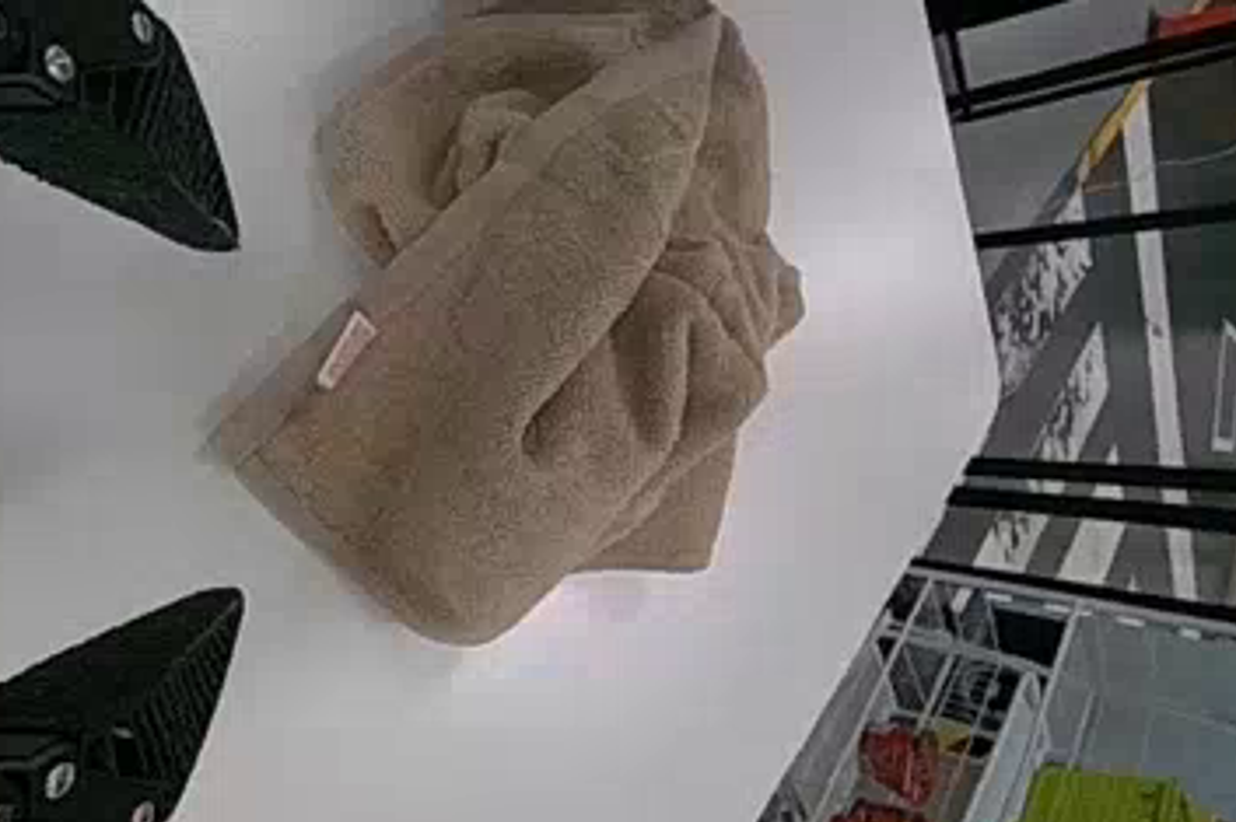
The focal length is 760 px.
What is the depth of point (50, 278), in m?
0.217
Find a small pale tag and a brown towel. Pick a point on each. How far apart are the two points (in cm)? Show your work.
Small pale tag: at (358, 334), depth ≈ 26.2 cm
Brown towel: at (481, 442), depth ≈ 23.8 cm
Difference across the image ≈ 5.7 cm
Depth difference = 26.2 - 23.8 = 2.4 cm
Total distance = sqrt(difference across the image^2 + depth difference^2) = sqrt(5.7^2 + 2.4^2) = 6.2 cm
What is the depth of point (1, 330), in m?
0.210
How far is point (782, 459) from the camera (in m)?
0.473
